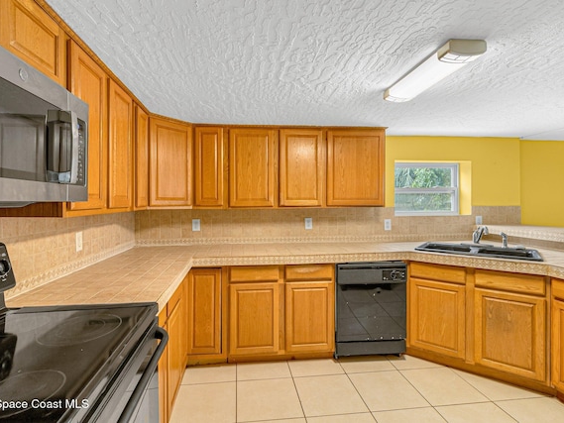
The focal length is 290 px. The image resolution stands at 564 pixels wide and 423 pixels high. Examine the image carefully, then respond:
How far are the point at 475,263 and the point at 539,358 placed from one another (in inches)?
28.8

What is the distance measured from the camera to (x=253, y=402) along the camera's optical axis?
1.94 meters

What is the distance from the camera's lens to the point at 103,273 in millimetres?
1746

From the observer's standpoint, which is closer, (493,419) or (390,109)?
(493,419)

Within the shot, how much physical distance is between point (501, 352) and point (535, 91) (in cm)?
187

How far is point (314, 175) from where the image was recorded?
2828 mm

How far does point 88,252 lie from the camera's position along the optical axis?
196 cm

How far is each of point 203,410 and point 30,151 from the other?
179 centimetres

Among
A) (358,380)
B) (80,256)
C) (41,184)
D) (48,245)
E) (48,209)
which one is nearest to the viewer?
(41,184)

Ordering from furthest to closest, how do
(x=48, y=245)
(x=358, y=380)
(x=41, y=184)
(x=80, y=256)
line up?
(x=358, y=380)
(x=80, y=256)
(x=48, y=245)
(x=41, y=184)

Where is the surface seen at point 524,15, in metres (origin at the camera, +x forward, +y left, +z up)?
(1.21, -0.99, 0.80)

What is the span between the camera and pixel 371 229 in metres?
3.17

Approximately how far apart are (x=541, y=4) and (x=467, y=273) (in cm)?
181

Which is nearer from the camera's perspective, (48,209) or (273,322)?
(48,209)

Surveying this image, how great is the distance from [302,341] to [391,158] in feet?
6.94

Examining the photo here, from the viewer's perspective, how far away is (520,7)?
1.16 meters

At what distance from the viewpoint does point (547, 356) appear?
2074 millimetres

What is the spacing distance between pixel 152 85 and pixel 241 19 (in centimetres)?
90

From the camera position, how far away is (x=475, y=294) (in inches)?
90.7

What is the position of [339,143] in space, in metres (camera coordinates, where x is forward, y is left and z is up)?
(2.85, -0.56, 0.67)

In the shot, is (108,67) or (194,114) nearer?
(108,67)

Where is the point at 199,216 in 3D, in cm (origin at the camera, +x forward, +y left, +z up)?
(295, 85, -5)

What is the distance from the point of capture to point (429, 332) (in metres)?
2.47
